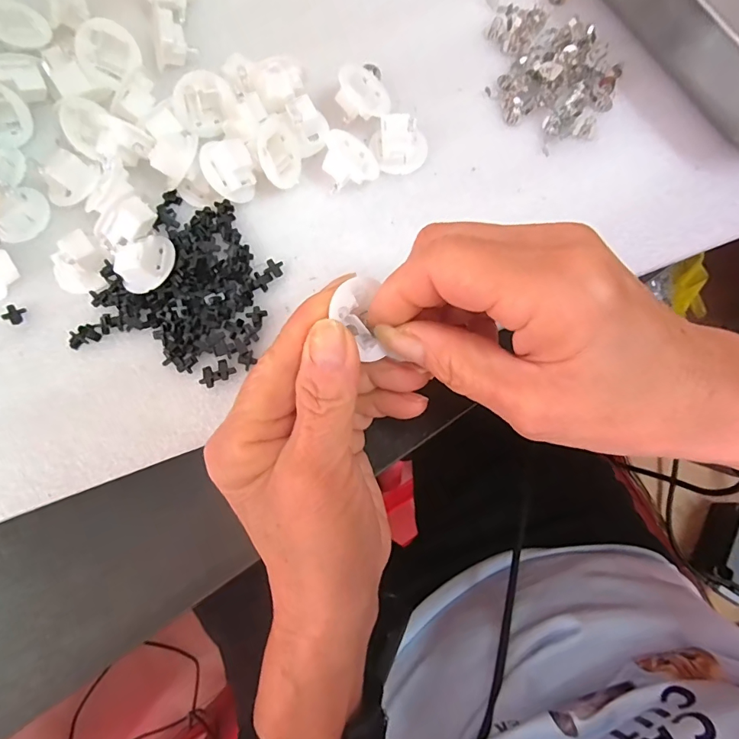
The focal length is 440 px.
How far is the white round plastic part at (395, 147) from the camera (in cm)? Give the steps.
Endpoints: (398, 113), (398, 175)
True span ≈ 3.4 cm
Span in the image = 175 - 113 = 62 px
Depth = focal length × true span / span in the image = 440 × 3.4 / 62 = 24.1 cm
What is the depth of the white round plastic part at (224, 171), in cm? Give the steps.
Endpoints: (235, 138), (235, 203)
True span ≈ 3.4 cm
Span in the image = 203 - 138 = 65 px
Depth = focal length × true span / span in the image = 440 × 3.4 / 65 = 23.0 cm
